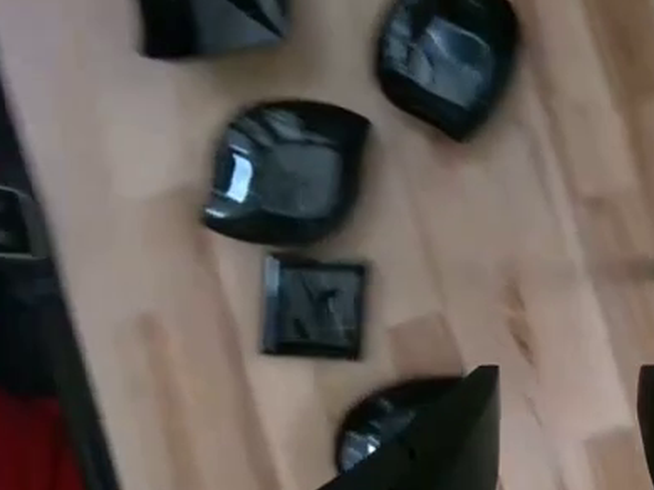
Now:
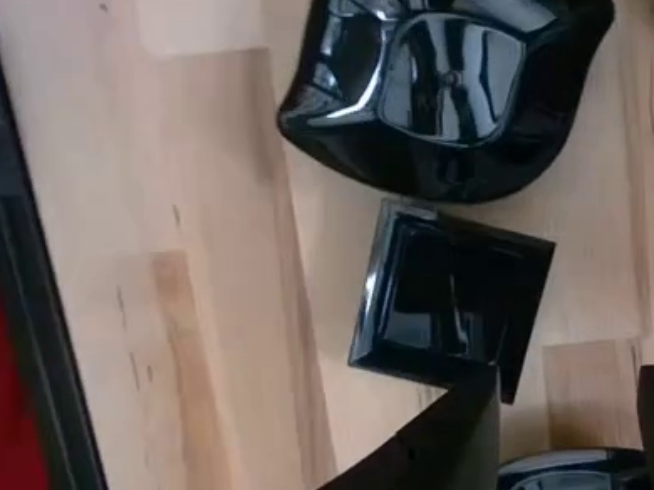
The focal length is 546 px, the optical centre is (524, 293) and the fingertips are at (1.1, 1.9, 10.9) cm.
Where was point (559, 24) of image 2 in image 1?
[343, 138]
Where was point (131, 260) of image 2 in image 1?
[126, 322]
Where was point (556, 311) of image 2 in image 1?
[385, 304]
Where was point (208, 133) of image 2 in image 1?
[164, 236]
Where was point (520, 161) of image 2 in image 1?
[342, 216]
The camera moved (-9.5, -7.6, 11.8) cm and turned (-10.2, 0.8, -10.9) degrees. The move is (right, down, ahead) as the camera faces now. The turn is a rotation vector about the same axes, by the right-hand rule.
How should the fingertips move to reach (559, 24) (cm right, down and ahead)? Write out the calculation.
Match in image 1: (343, 138)
Lens distortion: small
Without the rotation = (343, 138) rotated by (10.2, -0.8, 10.9) degrees = (365, -10)
Parallax in x = 365 - 559 = -194 px
Pixels from centre = 365 - 524 = -159 px
Depth = (focal length * move right - pixels from centre * move ahead) / parallax = (546 * (-9.5) - (-159) * 11.8) / (-194) = (-5187 - (-1876.2)) / (-194) = -3310.8 / (-194) = 17.1 cm
Right of the camera = (x - centre x) * depth / focal length = (559 - 524) * 17.1 / 546 = 1.1 cm
Down from the camera = (y - centre y) * depth / focal length = (24 - 293) * 17.1 / 546 = -8.4 cm
From the fingertips = (right, down, depth) - fingertips = (1.1, -8.4, 17.1) - (1.1, 1.9, 10.9) = (0.0, -10.3, 6.2) cm
Between the fingers? no
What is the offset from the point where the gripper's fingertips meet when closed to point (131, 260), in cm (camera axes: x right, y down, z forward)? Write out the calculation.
Match in image 1: (126, 322)
Lens distortion: small
Without the rotation = (126, 322) rotated by (10.2, -0.8, 10.9) degrees = (118, 146)
Parallax in y = 146 - 260 = -114 px
Pixels from centre = 146 - 293 = -147 px
Depth = (focal length * move down - pixels from centre * move ahead) / parallax = (546 * (-7.6) - (-147) * 11.8) / (-114) = (-4149.6 - (-1734.6)) / (-114) = -2415 / (-114) = 21.2 cm
Right of the camera ~ -15.5 cm
Down from the camera ~ -1.3 cm
From the fingertips = (right, down, depth) - fingertips = (-15.5, -1.3, 21.2) - (1.1, 1.9, 10.9) = (-16.6, -3.2, 10.3) cm
Between the fingers? no
